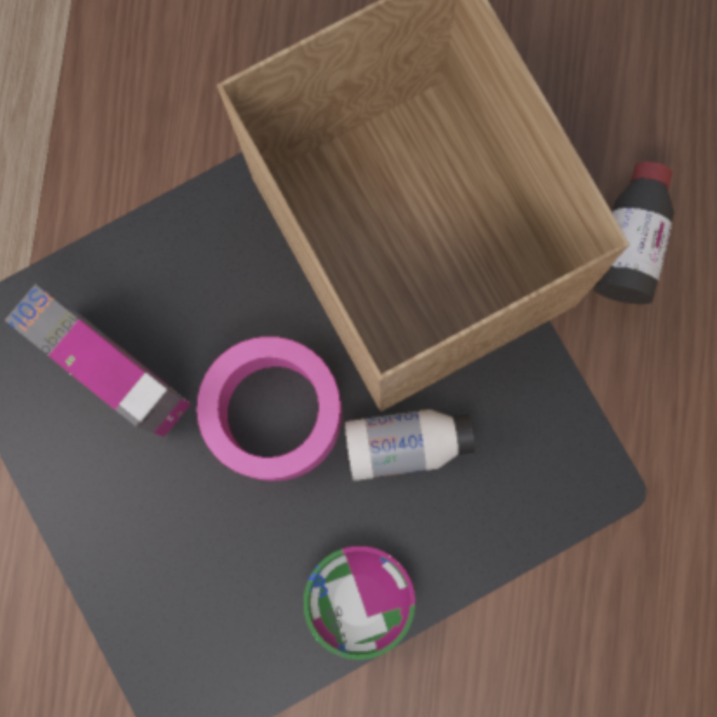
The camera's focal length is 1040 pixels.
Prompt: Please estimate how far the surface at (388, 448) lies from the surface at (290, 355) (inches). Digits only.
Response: 4.0

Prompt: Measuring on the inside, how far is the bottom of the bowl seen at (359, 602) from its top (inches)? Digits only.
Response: 0.9

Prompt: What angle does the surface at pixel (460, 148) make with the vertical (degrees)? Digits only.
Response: 90

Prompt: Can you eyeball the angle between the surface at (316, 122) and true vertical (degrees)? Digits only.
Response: 0

